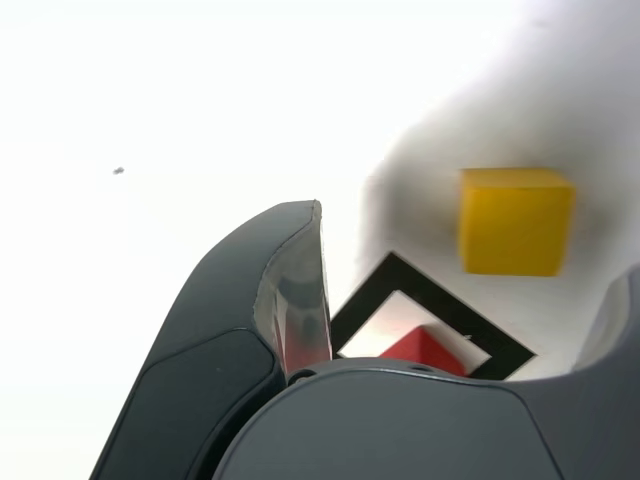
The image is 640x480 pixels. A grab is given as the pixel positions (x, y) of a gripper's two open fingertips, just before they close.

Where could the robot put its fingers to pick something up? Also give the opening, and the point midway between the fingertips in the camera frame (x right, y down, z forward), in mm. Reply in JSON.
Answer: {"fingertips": [[413, 213], [599, 200]], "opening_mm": 84, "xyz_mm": [90, -16, 190]}

